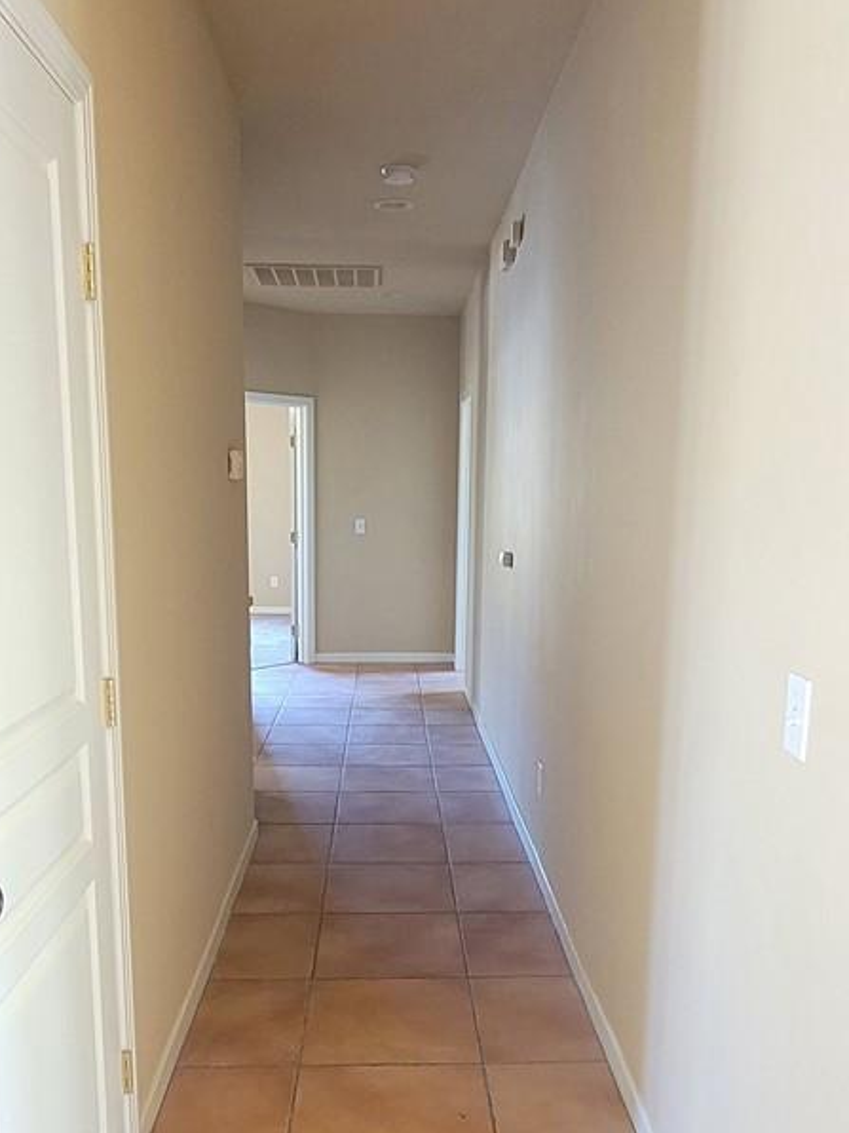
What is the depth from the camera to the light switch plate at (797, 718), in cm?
135.1
